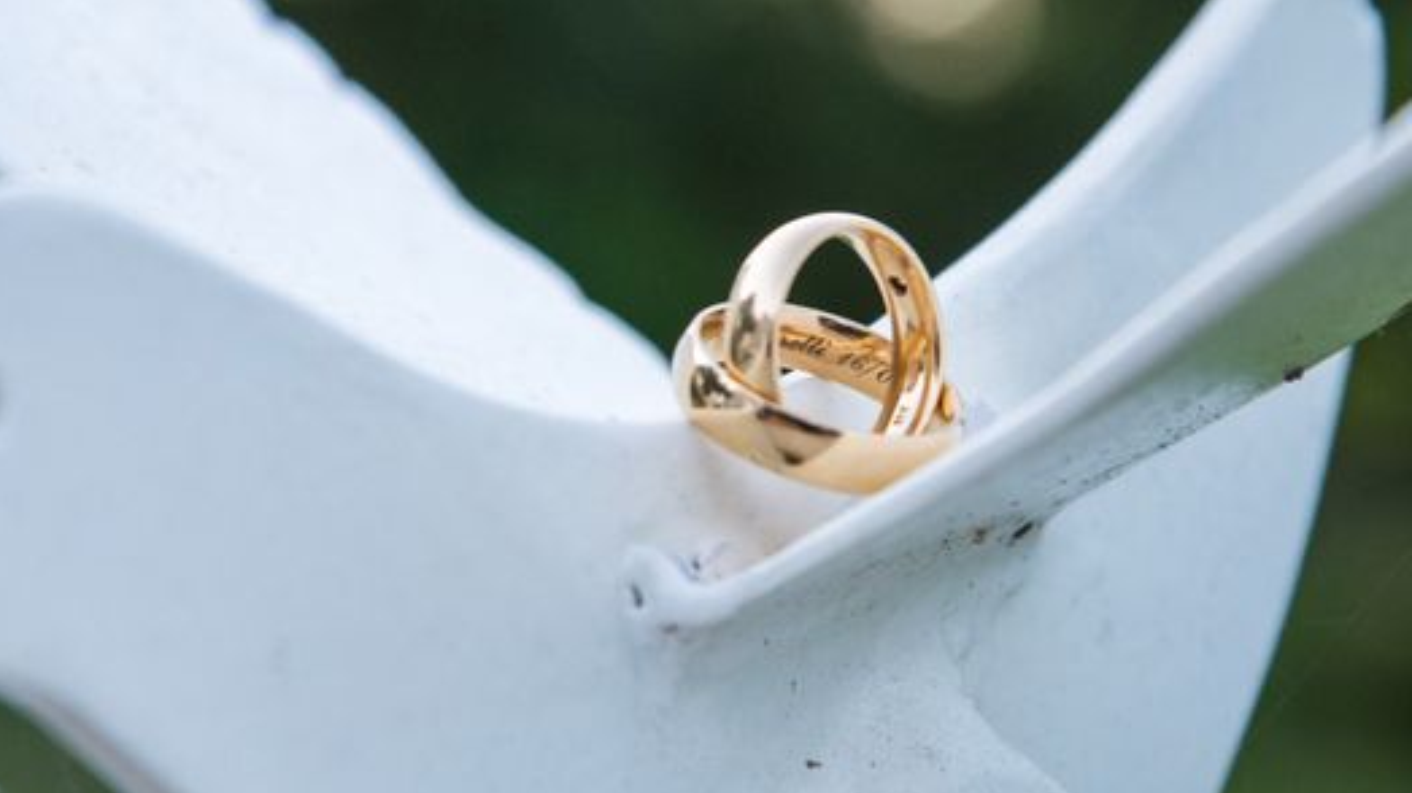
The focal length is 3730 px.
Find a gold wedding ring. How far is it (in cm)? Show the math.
Position in the image: (822, 351)
Edges: (689, 327), (959, 400)
Size in the image = sqrt((959 - 689)**2 + (400 - 327)**2) = 280 px
Physical size ~ 2.2 cm
Distance from the camera = focal length * physical size / size in the image = 3730 * 2.2 / 280 = 29.3 cm
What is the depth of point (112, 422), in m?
0.244
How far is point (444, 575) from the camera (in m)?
0.262
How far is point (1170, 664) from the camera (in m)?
0.314
